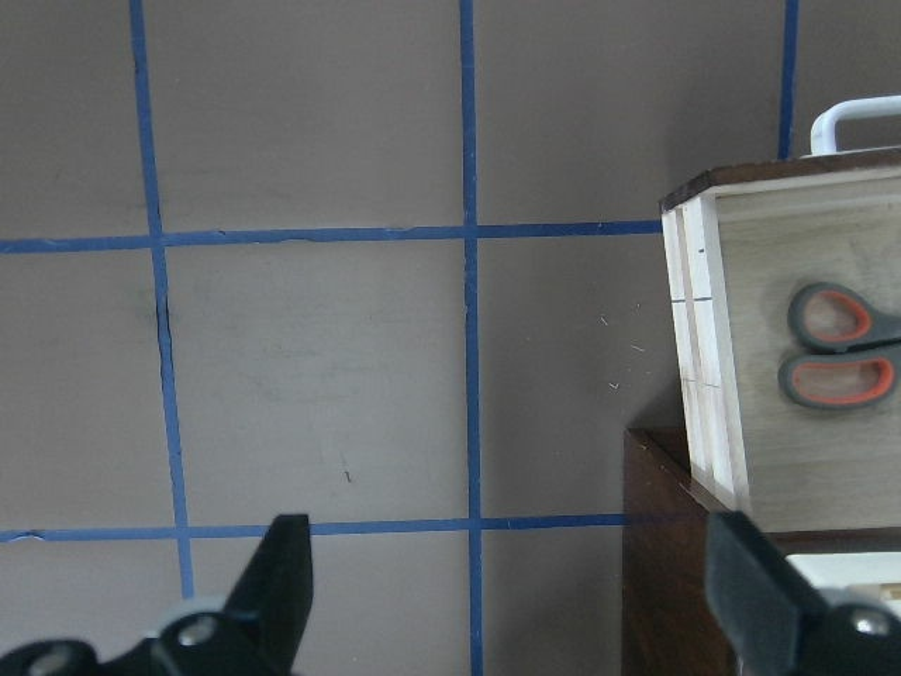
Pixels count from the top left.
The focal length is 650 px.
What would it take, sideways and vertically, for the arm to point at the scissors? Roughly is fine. Right 9 in, up 0 in.
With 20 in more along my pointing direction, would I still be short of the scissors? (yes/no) No.
